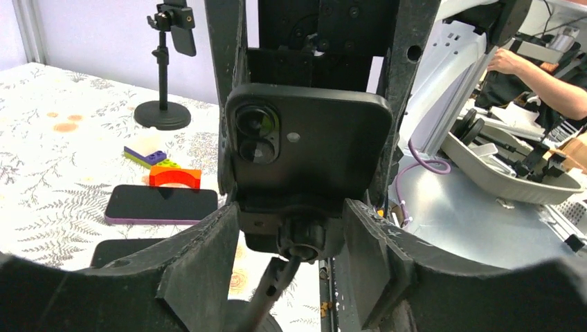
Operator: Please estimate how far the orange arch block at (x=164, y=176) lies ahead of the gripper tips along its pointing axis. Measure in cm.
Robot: 20.7 cm
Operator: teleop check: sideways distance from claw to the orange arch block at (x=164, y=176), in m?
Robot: left: 0.201 m
